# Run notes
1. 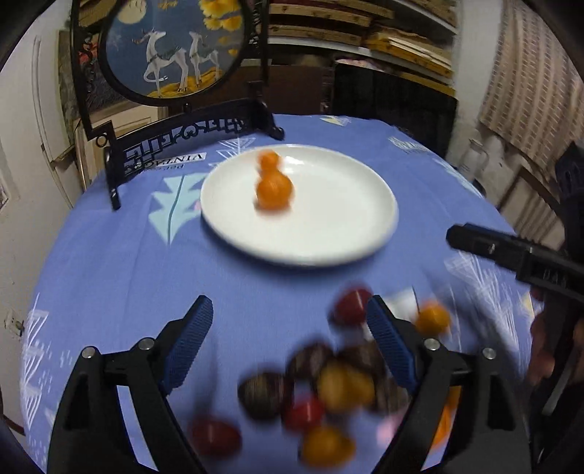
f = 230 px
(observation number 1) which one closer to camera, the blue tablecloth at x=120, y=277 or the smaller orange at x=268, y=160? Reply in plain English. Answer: The blue tablecloth is closest.
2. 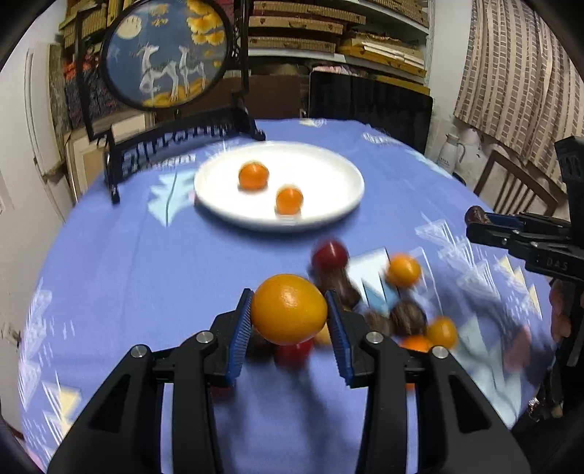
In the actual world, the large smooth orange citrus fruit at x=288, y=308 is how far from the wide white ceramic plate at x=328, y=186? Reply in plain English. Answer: About 293 millimeters, straight-line.
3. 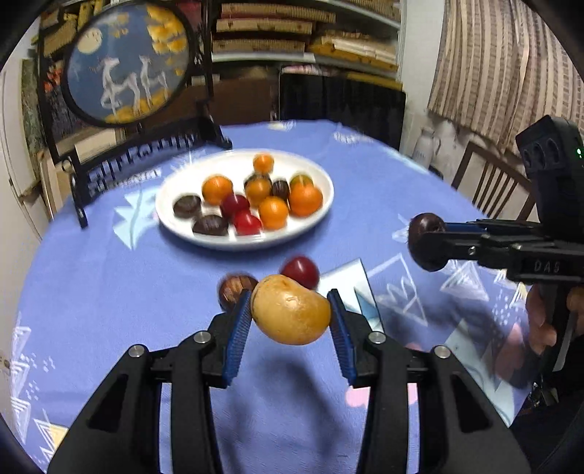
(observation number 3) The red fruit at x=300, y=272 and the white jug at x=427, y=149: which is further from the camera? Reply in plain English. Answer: That would be the white jug.
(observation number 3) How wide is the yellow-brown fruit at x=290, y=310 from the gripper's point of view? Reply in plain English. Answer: Around 40 millimeters, I'd say.
